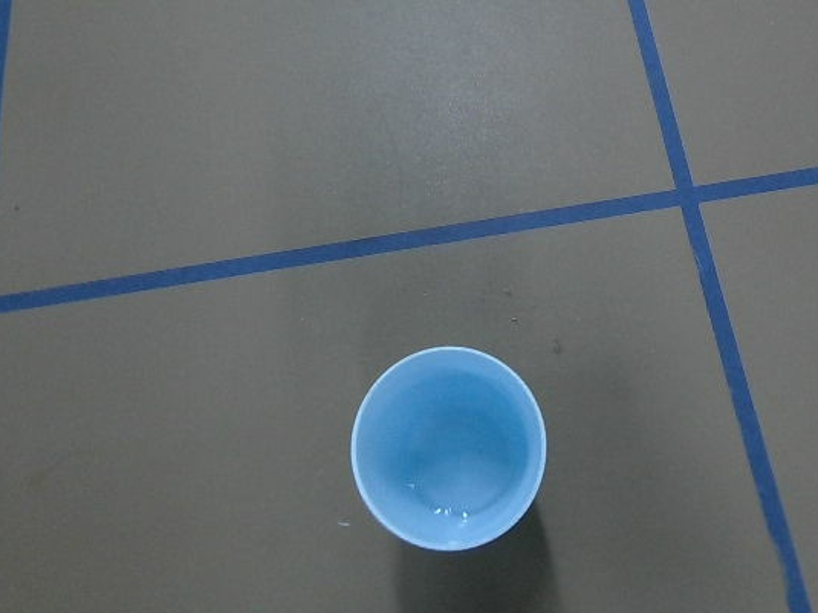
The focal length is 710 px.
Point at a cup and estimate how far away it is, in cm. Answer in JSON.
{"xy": [448, 431], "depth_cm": 34.7}
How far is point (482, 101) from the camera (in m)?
0.413
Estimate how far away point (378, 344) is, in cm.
37.0
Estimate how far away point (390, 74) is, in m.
0.420
